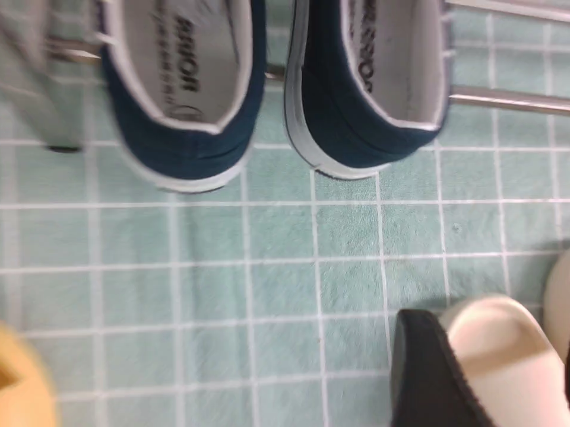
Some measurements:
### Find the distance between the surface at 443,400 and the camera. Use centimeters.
8.4 cm

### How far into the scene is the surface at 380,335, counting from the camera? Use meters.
0.370 m

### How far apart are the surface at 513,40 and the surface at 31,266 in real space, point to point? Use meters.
0.380 m

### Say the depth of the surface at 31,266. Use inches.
13.2 in

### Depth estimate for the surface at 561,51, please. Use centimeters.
42.1 cm

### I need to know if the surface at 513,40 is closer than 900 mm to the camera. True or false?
True

